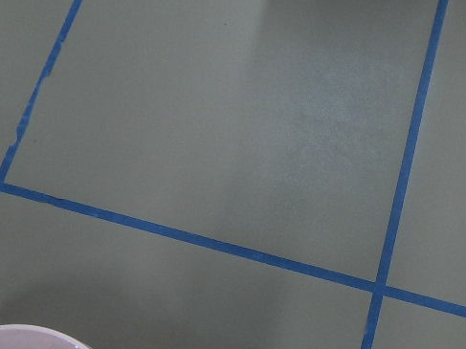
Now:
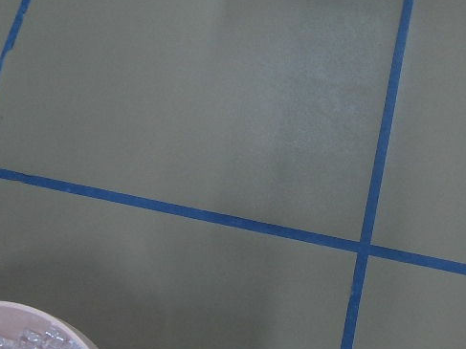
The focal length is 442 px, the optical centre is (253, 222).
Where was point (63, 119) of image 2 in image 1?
[95, 147]
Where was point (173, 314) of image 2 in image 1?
[191, 342]
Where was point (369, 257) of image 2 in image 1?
[384, 298]
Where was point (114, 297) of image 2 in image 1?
[134, 323]
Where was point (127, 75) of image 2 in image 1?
[159, 107]
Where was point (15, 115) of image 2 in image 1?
[49, 139]
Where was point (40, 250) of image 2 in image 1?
[65, 273]
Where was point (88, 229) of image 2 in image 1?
[113, 254]
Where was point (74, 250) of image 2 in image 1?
[98, 274]
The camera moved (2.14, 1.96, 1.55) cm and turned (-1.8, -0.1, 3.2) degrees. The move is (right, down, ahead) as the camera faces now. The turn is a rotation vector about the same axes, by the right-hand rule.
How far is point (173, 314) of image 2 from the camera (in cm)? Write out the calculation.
Same point in image 1: (191, 342)
Lens distortion: small
With the camera's turn undone = (191, 342) rotated by (1.8, 0.1, -3.2) degrees = (199, 330)
Parallax in x = 199 − 173 = 26 px
Pixels from centre = 199 − 253 = -54 px
Depth = (focal length × move right − pixels from centre × move ahead) ÷ parallax = (442 × 2.14 − (-54) × 1.55) ÷ 26 = (945.88 − (-83.7)) ÷ 26 = 1029.58 ÷ 26 = 39.6 cm
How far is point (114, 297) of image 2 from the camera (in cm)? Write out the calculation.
Same point in image 1: (134, 323)
Lens distortion: small
With the camera's turn undone = (134, 323) rotated by (1.8, 0.1, -3.2) degrees = (141, 315)
Parallax in x = 141 − 114 = 27 px
Pixels from centre = 141 − 253 = -112 px
Depth = (focal length × move right − pixels from centre × move ahead) ÷ parallax = (442 × 2.14 − (-112) × 1.55) ÷ 27 = (945.88 − (-173.6)) ÷ 27 = 1119.48 ÷ 27 = 41.5 cm
